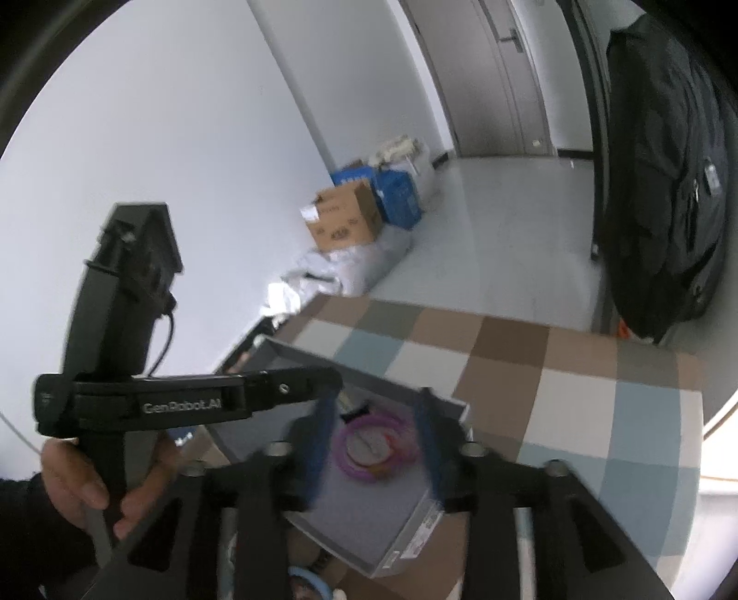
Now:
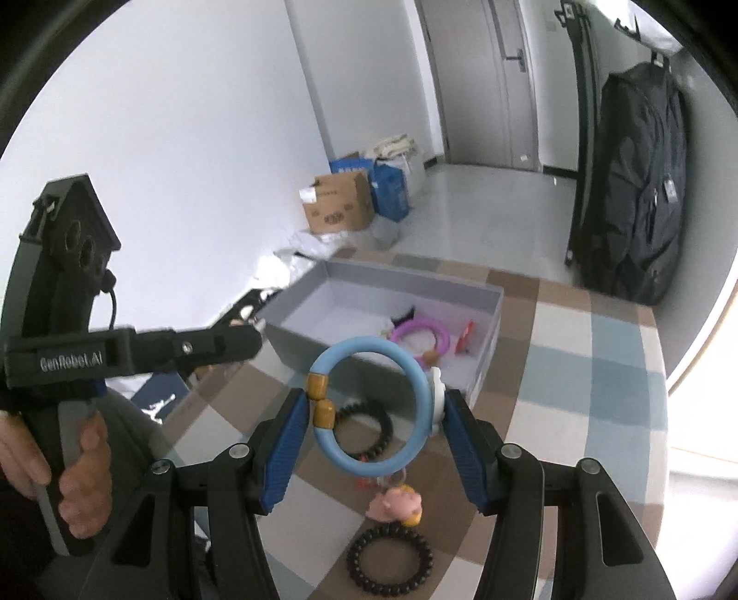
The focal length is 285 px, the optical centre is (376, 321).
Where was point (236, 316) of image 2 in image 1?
[248, 347]
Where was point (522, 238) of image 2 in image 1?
[543, 233]
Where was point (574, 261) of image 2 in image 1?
[601, 256]
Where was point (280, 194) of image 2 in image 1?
[281, 215]
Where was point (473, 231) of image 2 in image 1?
[490, 230]
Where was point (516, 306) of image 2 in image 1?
[513, 378]
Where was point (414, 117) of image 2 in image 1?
[417, 115]
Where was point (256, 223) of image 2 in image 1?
[259, 249]
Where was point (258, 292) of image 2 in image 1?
[270, 320]
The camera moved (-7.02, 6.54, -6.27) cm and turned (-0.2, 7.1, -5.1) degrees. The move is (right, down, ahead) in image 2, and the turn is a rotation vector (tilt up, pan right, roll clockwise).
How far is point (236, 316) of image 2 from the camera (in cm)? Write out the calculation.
In image 1: (248, 347)
Lens distortion: too large to triangulate
Depth ≈ 98.7 cm
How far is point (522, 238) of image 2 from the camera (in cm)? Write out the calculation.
In image 1: (543, 233)
Lens distortion: too large to triangulate
Depth ≈ 113.6 cm
